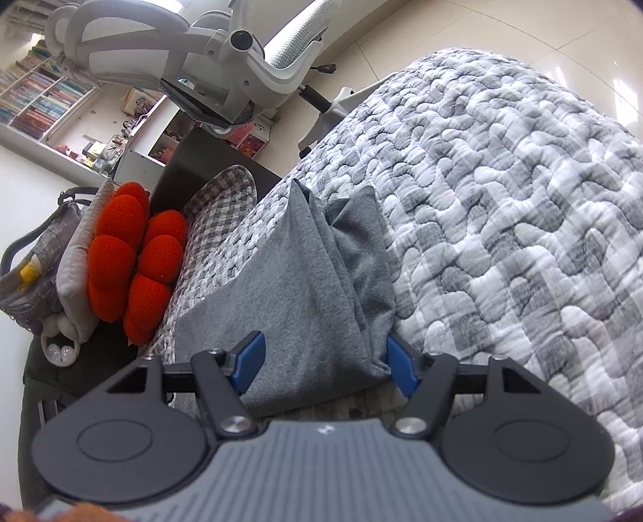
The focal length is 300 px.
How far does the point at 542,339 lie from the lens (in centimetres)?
10.3

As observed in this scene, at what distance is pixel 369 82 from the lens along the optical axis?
3.971 feet

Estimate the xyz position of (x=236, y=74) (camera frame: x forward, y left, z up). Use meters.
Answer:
(0.589, 0.210, 0.464)

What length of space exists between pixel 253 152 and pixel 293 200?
6.479ft

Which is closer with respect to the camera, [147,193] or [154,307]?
[154,307]

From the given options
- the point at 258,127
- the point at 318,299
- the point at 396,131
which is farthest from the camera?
the point at 258,127

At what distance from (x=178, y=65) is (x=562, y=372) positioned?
2.964ft

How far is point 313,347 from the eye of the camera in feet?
0.56

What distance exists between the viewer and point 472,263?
0.14 meters

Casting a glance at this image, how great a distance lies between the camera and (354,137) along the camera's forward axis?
28.1 centimetres

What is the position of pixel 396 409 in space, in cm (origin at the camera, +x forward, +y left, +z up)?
(14.4, -3.9, -7.6)

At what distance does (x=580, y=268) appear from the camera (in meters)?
0.10

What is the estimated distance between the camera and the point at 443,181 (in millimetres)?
179

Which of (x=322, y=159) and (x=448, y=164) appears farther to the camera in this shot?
(x=322, y=159)

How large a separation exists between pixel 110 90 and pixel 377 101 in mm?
2283

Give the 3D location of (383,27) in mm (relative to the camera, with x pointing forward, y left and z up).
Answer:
(1397, -378, 1498)

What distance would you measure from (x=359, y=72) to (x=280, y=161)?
0.66 m

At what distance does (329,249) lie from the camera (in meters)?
0.19

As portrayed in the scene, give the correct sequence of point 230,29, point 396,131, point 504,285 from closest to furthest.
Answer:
point 504,285
point 396,131
point 230,29

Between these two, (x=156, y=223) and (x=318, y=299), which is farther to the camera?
(x=156, y=223)

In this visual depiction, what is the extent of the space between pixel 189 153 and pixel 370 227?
2.225ft

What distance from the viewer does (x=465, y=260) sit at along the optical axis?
14.8 cm

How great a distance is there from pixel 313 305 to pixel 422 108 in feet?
0.62
